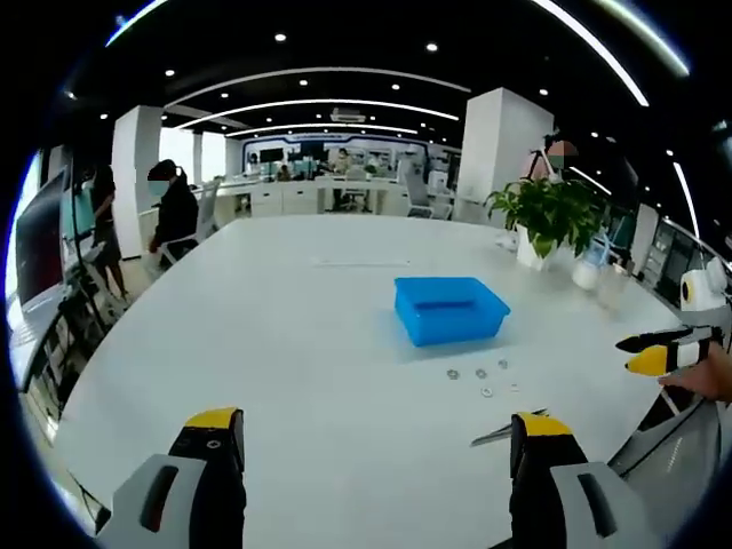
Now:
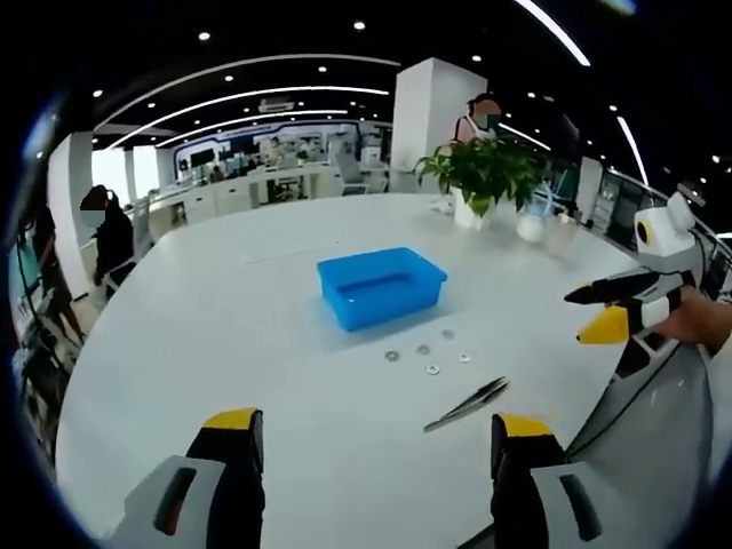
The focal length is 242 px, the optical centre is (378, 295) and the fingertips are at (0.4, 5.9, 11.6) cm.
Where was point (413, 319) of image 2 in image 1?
[475, 345]
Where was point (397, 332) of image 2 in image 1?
[459, 354]
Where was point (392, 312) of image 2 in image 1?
[457, 336]
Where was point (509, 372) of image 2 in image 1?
[552, 405]
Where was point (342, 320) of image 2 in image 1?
[412, 336]
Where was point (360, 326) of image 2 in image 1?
[427, 343]
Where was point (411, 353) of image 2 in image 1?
[469, 375]
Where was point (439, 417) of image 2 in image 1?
[487, 434]
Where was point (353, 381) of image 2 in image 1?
[415, 391]
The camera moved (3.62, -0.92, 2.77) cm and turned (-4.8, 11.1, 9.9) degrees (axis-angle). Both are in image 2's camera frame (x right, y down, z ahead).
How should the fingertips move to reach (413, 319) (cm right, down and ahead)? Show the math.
In image 1: (475, 345)
Lens distortion: too large to triangulate
Depth by eye: about 35.7 cm
Right of the camera = (x - centre x) * depth / focal length = (413 - 378) * 35.7 / 242 = 5.2 cm
Down from the camera = (y - centre y) * depth / focal length = (319 - 295) * 35.7 / 242 = 3.5 cm
From the fingertips = (right, down, depth) - fingertips = (5.2, 3.5, 35.7) - (0.4, 5.9, 11.6) = (4.8, -2.4, 24.1) cm
Would closing now pinch that exact spot? no
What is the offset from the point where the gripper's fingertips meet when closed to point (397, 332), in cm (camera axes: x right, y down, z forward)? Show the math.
In image 1: (459, 354)
Lens distortion: too large to triangulate
Depth by eye: about 33.4 cm
Right of the camera = (x - centre x) * depth / focal length = (397 - 378) * 33.4 / 242 = 2.6 cm
Down from the camera = (y - centre y) * depth / focal length = (332 - 295) * 33.4 / 242 = 5.1 cm
From the fingertips = (right, down, depth) - fingertips = (2.6, 5.1, 33.4) - (0.4, 5.9, 11.6) = (2.2, -0.8, 21.8) cm
Would closing now pinch that exact spot? no
